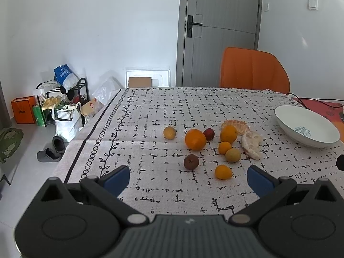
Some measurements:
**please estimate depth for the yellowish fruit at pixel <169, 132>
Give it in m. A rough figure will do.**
approx. 0.36 meters

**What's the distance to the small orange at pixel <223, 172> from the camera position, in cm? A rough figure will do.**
approx. 27 centimeters

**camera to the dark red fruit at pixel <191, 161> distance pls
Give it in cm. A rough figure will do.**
approx. 29 centimeters

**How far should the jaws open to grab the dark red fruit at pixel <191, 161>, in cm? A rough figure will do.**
approx. 3 centimeters

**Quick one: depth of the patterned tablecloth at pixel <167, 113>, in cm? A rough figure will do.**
approx. 46 centimeters

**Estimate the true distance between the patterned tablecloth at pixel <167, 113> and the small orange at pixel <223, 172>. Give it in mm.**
approx. 244 millimeters

